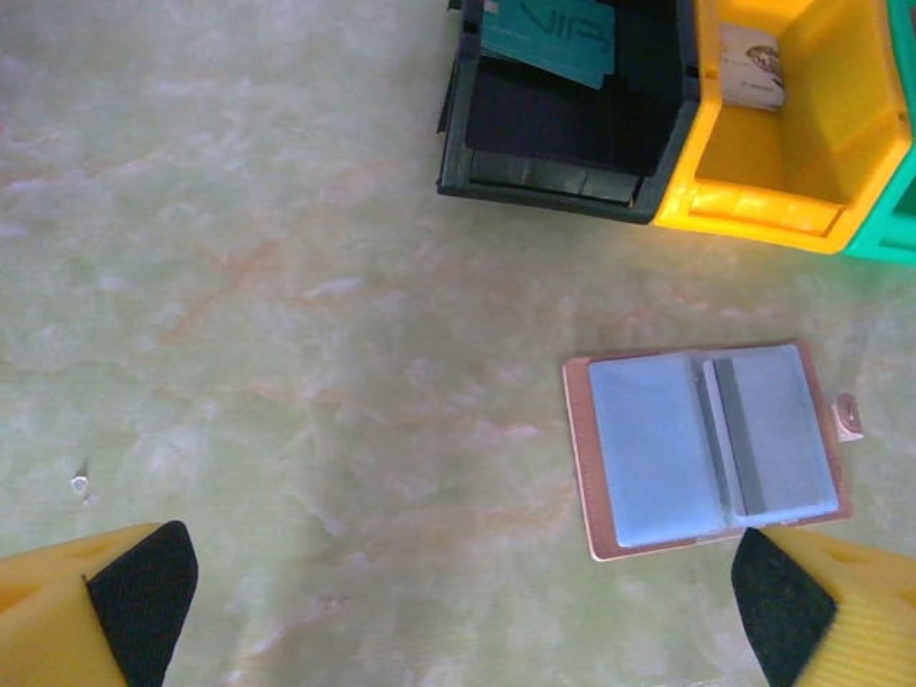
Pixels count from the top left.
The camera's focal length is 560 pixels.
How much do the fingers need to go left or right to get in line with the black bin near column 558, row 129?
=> right: 5.5 centimetres
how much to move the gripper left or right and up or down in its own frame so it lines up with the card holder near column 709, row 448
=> right: 13.1 centimetres; down: 12.5 centimetres
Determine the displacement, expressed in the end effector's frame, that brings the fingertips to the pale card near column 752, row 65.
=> right: 19.0 centimetres; up: 5.3 centimetres; forward: 35.3 centimetres
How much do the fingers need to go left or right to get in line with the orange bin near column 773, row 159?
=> right: 20.1 centimetres
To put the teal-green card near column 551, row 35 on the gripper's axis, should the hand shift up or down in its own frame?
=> up
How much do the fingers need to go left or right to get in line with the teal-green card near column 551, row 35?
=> right: 5.1 centimetres
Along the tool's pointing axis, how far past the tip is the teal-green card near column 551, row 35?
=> 33.0 centimetres
